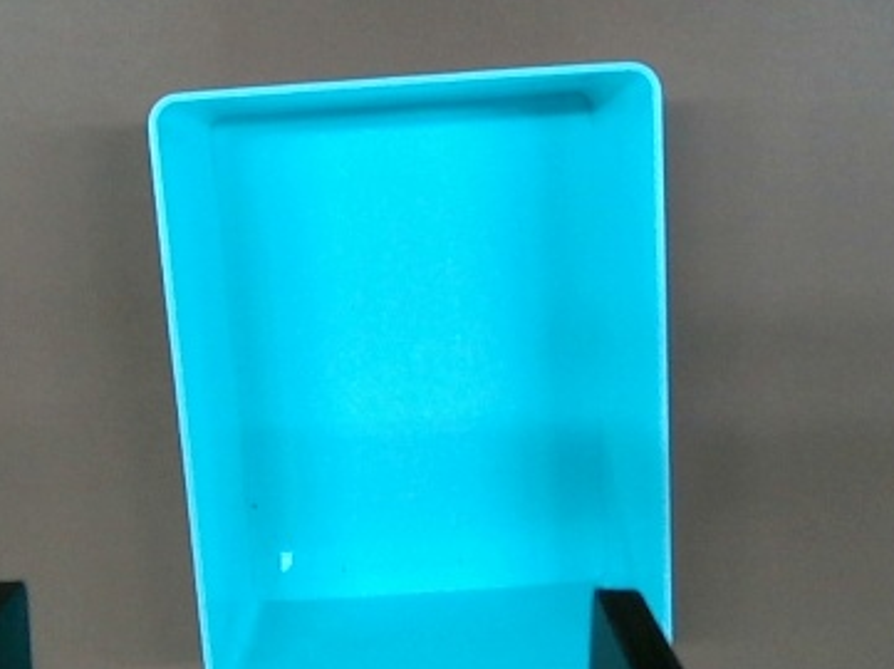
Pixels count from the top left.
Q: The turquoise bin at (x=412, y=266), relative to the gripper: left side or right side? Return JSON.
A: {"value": "right"}
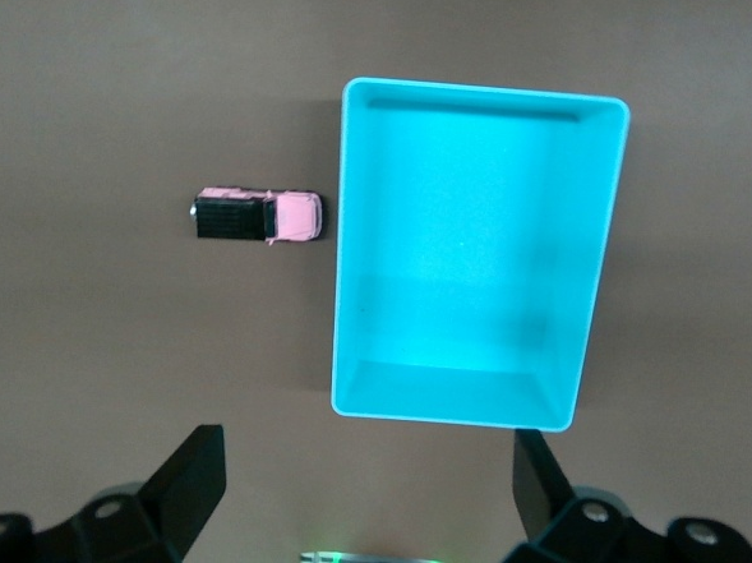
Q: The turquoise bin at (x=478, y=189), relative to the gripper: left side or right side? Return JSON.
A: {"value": "right"}
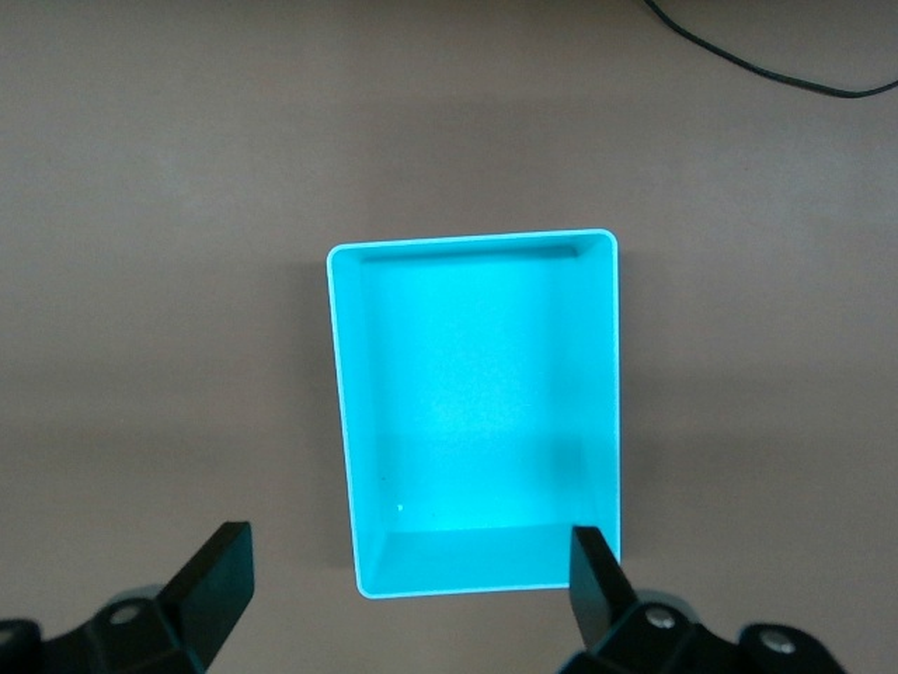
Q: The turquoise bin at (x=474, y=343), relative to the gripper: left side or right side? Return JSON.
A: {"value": "right"}
